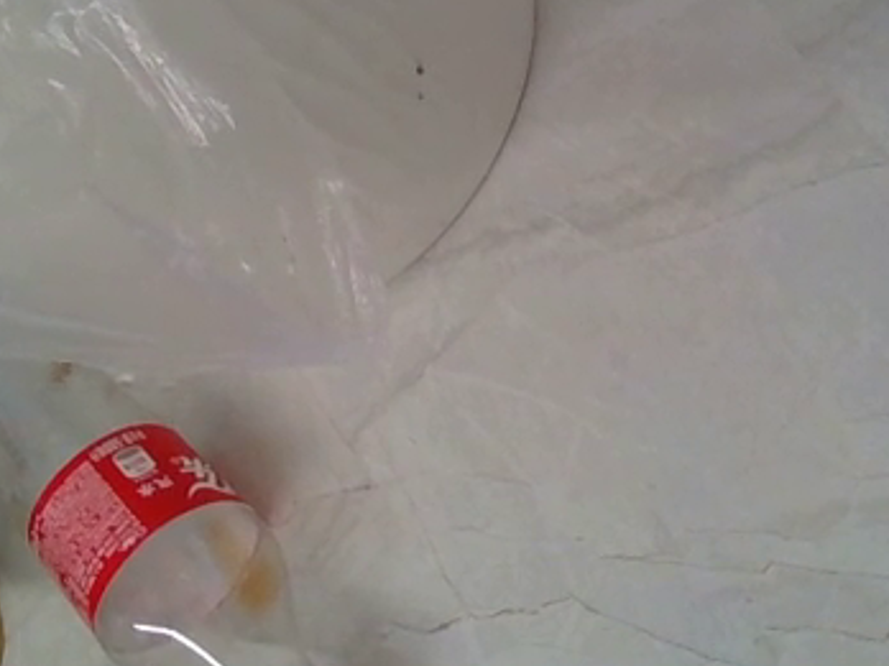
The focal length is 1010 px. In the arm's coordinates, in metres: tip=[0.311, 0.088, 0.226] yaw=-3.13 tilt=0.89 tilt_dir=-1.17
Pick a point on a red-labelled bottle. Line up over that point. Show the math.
Red-labelled bottle: at (146, 547)
Where the gripper would land: (831, 580)
Offset right in the picture ≈ -0.200 m
Offset up in the picture ≈ 0.011 m
Picture right, in the arm's axes = (cos(yaw), sin(yaw)) = (cos(-3.13), sin(-3.13)) = (-1.000, -0.012)
Picture up, in the arm's axes = (-sin(yaw), cos(yaw)) = (0.012, -1.000)
Move = offset right × picture right + offset up × picture up = -0.200 × (-1.000, -0.012) + 0.011 × (0.012, -1.000) = (0.200, -0.009) m
New position = tip + move = (0.311, 0.088) + (0.200, -0.009) = (0.511, 0.079) m
Distance to move = √(0.200² + (-0.009)²) = 0.200 m
Lined up before moving (within 0.02 m)? 0.200 ≥ 0.02, so no
